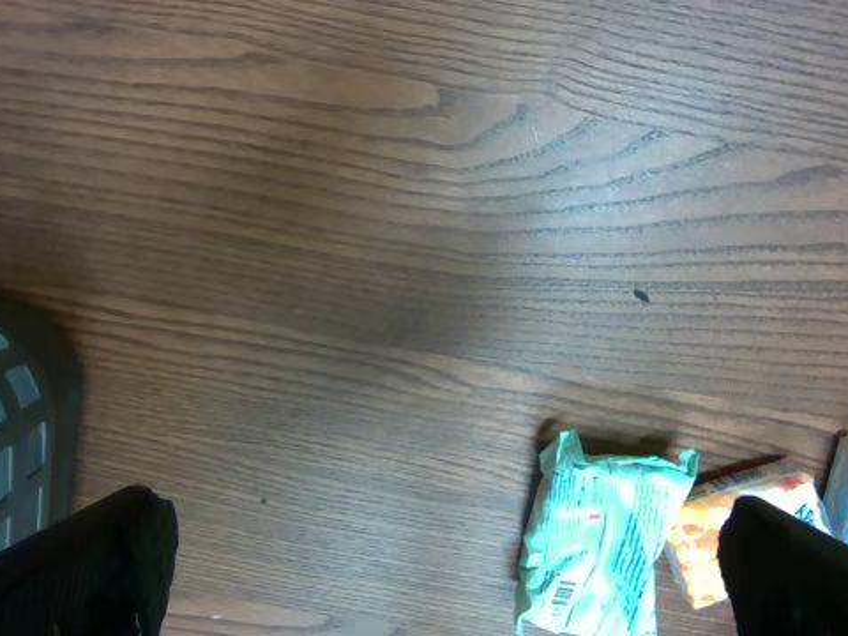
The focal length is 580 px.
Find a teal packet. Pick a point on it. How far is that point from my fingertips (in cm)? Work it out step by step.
Where the fingertips would meet: pixel (436, 523), depth ≈ 9.5 cm
Teal packet: pixel (610, 497), depth ≈ 26.8 cm
Ahead = object depth - fingertip depth = 26.8 - 9.5 = 17.3 cm
Right of the fingertips ≈ 8.0 cm
Down from the fingertips ≈ 4.9 cm
Distance = √(ahead² + right² + down²) = √(17.3² + 8.0² + 4.9²) = 19.7 cm
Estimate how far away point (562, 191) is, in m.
0.26
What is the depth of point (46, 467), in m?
0.25
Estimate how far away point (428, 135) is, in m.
0.26
